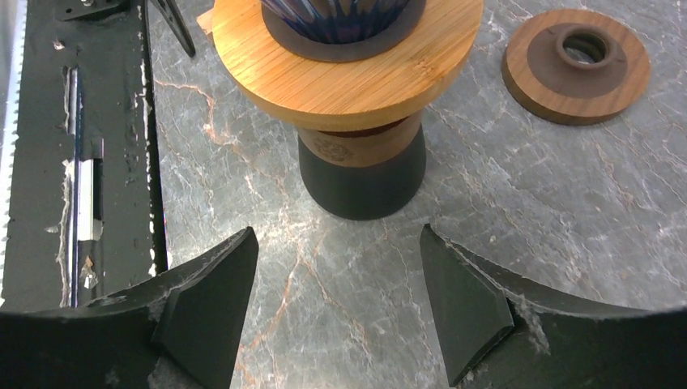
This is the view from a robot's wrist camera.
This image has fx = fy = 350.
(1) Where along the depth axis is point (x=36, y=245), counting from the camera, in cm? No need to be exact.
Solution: Roughly 26cm from the viewpoint.
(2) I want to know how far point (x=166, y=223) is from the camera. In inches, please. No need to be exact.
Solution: Roughly 10in.
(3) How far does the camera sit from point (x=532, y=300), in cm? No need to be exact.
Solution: It's 7cm away.
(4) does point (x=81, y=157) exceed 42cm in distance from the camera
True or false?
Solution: False.
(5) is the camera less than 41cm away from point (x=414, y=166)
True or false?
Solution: True.
